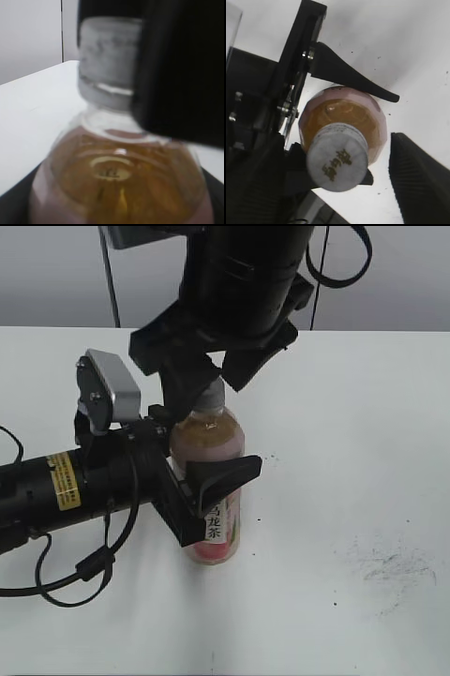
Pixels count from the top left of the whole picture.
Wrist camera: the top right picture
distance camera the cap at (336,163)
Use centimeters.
10.3 cm
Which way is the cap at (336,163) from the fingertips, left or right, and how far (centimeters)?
left 0.1 cm
